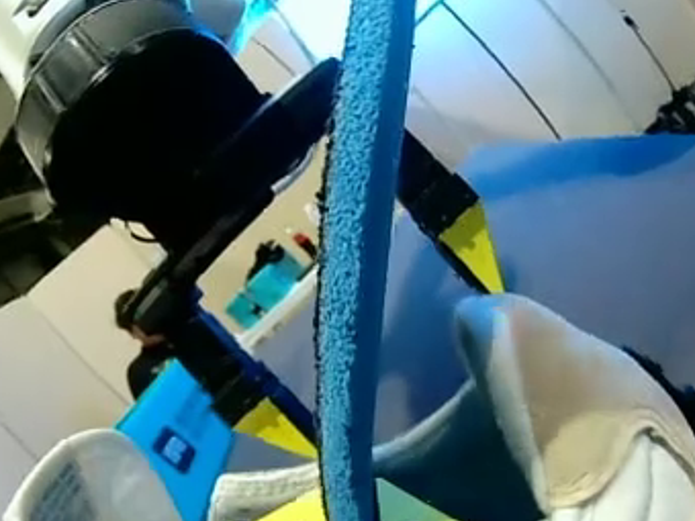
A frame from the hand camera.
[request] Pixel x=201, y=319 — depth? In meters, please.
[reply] 0.163 meters
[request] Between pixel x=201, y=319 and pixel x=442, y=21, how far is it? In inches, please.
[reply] 85.7 inches
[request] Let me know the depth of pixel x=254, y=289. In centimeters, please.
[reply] 193.3 centimeters
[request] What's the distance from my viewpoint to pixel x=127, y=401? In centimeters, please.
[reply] 227.0 centimeters
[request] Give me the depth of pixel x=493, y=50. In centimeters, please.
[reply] 189.8 centimeters
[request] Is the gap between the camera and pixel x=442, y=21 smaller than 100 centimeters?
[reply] no
